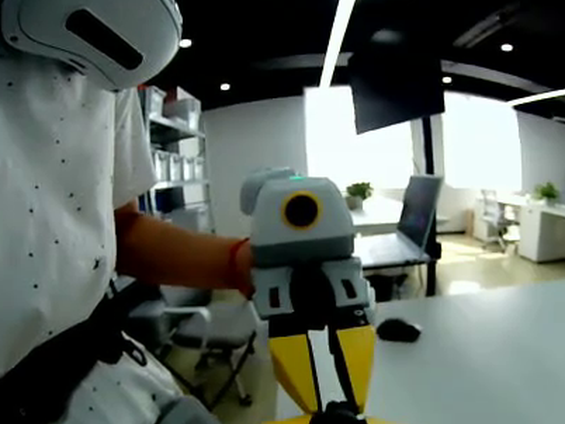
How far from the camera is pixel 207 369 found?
1.657m

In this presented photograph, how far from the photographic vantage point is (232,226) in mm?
4524

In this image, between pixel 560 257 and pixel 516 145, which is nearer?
pixel 560 257

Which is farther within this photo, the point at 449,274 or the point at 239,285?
the point at 449,274

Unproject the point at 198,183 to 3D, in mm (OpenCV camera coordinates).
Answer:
(-840, -312, 2931)

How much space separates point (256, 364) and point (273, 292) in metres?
1.754

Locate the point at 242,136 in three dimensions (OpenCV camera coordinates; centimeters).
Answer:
(-62.8, -116.0, 446.4)

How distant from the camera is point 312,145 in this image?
4360mm

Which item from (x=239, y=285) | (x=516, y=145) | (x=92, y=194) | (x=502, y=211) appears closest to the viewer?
(x=92, y=194)

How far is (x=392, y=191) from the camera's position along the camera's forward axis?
426.5cm

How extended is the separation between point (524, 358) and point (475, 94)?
5244 mm

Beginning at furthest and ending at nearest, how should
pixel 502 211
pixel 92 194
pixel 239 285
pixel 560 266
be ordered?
1. pixel 502 211
2. pixel 560 266
3. pixel 239 285
4. pixel 92 194

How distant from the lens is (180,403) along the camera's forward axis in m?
0.268

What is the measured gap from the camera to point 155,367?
268mm

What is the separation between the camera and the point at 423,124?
921 millimetres

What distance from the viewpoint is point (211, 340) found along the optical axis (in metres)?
1.350

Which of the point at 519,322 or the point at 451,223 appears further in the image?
the point at 451,223

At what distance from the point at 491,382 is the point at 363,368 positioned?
44.4cm

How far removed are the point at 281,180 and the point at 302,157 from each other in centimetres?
425.3

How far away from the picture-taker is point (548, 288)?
2.170 feet

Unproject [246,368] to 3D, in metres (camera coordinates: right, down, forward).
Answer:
(-0.251, 0.951, 1.664)

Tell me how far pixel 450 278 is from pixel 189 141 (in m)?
3.365

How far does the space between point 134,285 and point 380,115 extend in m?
1.743
